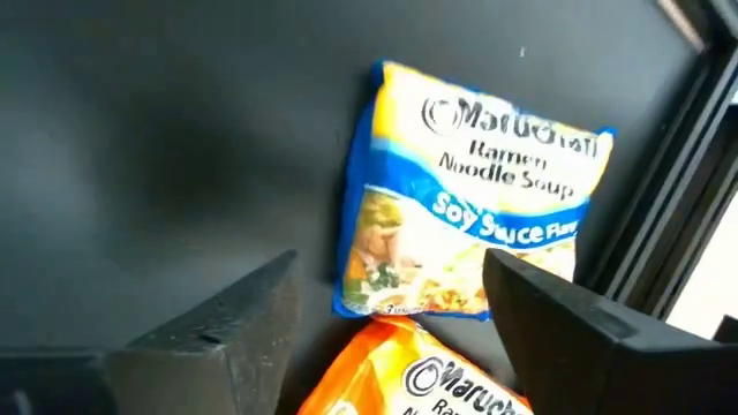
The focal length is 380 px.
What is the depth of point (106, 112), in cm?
14.3
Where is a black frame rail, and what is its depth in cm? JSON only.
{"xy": [682, 173], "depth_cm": 24.1}
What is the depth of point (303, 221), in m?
0.176
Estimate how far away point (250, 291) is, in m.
0.077
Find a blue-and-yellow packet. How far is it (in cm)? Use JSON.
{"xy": [468, 202], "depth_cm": 15.9}
